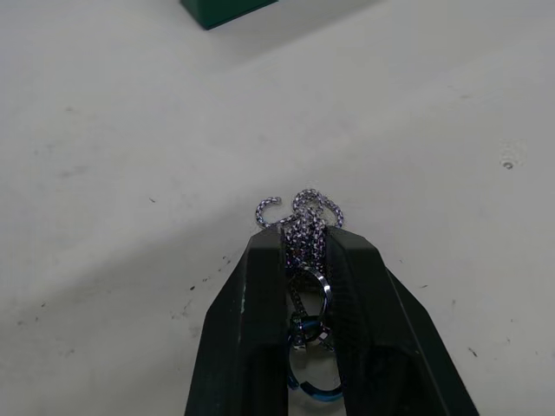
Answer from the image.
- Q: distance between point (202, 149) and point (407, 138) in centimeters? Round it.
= 8
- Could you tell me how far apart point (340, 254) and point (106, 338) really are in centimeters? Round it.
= 7
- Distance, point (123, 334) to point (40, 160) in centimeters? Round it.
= 8
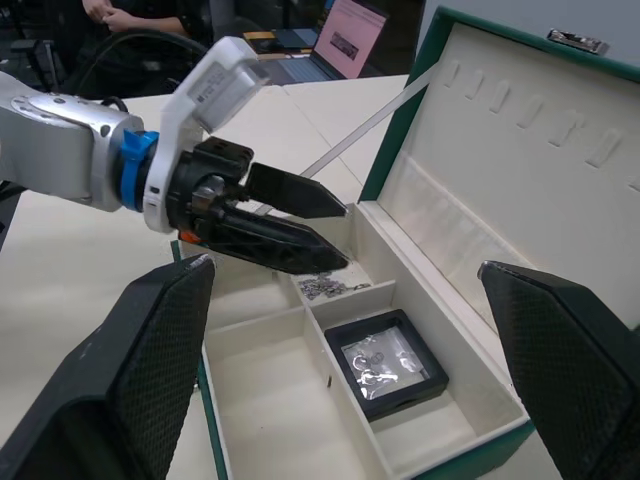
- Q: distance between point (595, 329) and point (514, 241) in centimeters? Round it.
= 21
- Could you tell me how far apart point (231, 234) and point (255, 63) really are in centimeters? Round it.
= 9
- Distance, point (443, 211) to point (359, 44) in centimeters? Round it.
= 87
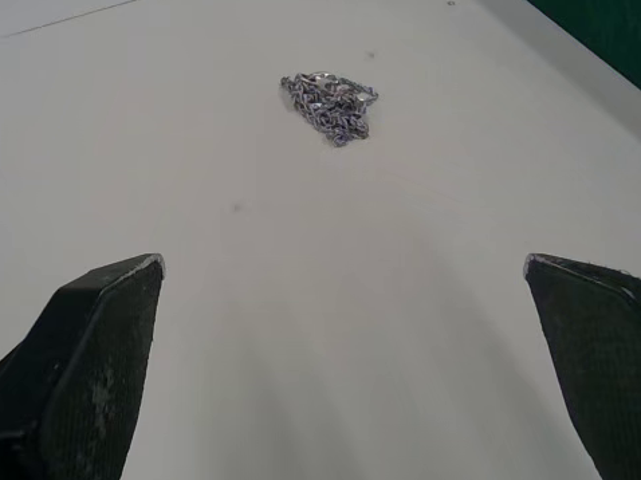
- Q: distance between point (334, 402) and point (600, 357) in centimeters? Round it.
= 10
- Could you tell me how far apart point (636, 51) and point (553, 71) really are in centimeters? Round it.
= 3
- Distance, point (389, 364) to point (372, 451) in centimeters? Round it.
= 3
